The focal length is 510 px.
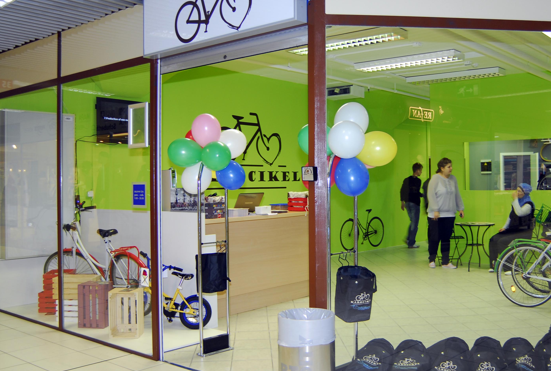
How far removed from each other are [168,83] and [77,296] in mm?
3174

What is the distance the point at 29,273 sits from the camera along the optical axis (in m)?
6.12

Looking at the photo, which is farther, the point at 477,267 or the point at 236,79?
the point at 236,79

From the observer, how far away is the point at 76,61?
199 inches

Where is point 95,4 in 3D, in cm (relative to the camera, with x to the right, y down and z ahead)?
(-155, -155, 438)

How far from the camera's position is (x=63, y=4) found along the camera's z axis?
4376 millimetres

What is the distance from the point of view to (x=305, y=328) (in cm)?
277

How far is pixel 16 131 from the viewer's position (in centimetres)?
611

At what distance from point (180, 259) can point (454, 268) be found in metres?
2.73

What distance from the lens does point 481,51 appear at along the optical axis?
3358 mm

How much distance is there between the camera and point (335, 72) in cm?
328

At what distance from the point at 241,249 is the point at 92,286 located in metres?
1.54

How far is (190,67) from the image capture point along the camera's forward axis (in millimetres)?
4202

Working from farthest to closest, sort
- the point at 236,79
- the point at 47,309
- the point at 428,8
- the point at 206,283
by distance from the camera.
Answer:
the point at 236,79 → the point at 47,309 → the point at 206,283 → the point at 428,8

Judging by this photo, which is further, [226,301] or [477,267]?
[226,301]

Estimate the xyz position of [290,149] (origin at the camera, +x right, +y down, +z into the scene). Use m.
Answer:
(0.27, -0.64, 8.97)

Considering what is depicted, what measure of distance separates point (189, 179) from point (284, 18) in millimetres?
1729

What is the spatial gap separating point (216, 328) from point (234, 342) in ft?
1.56

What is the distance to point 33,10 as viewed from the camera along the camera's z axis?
4540 mm

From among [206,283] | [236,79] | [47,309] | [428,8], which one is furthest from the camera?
[236,79]

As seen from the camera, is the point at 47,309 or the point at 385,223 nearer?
the point at 385,223

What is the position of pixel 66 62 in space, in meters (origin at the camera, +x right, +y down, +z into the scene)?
(-2.12, -1.25, 5.19)

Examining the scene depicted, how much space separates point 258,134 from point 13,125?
3.63 meters
